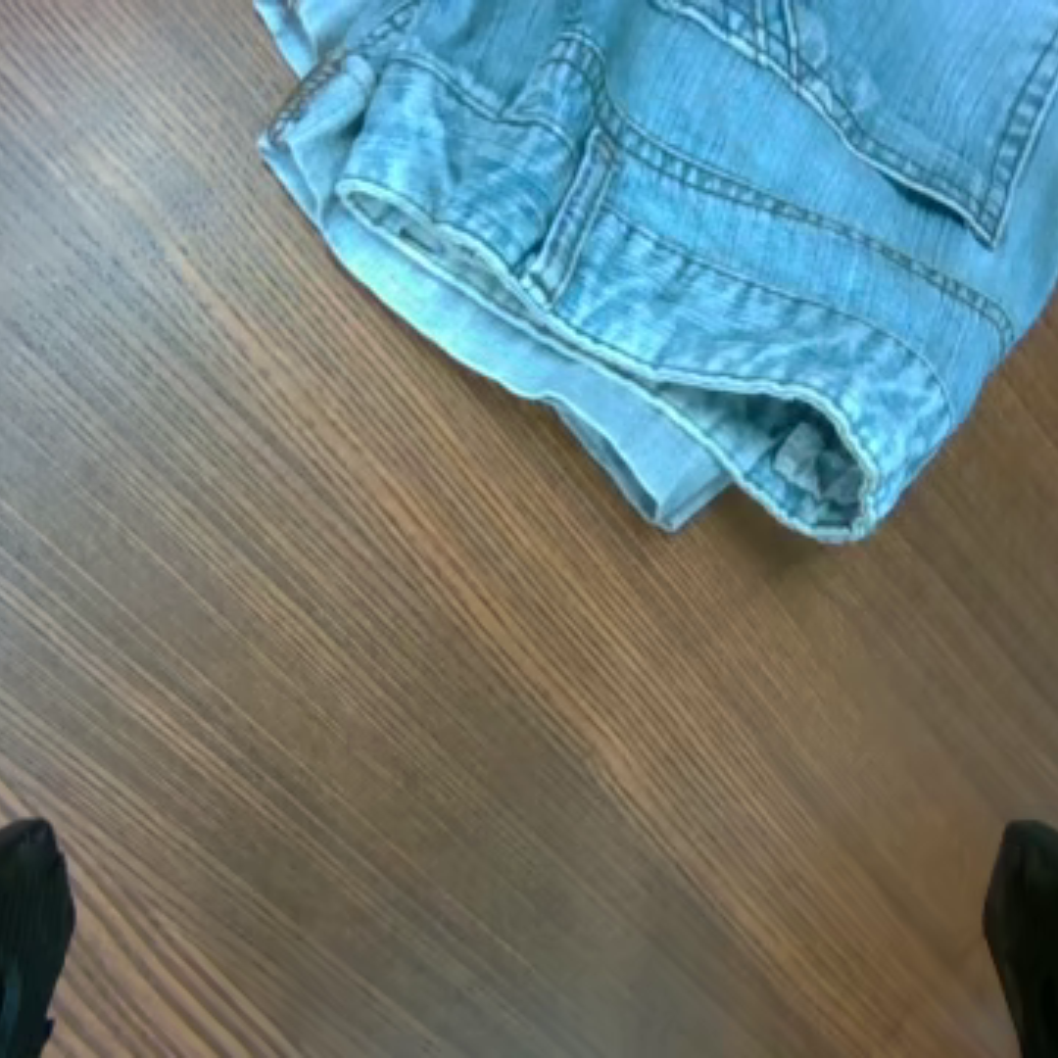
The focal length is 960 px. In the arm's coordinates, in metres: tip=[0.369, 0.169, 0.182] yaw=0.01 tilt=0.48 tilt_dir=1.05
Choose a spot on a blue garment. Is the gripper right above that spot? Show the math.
Blue garment: at (715, 210)
Going straight down, the gripper lands at: (363, 616)
Gap right in the image ≈ 0.097 m
Gap up in the image ≈ 0.118 m
Image right, in the arm's axes = (cos(yaw), sin(yaw)) = (cos(0.01), sin(0.01)) = (1.000, 0.010)
Image up, in the arm's axes = (-sin(yaw), cos(yaw)) = (-0.010, 1.000)
Move = gap right · image right + gap up · image up = 0.097 · (1.000, 0.010) + 0.118 · (-0.010, 1.000) = (0.096, 0.119) m
Target = tip + move = (0.369, 0.169) + (0.096, 0.119) = (0.465, 0.288) m
Distance to move = √(0.096² + 0.119²) = 0.153 m
Lined up (within 0.02 m)? 0.153 ≥ 0.02, so no
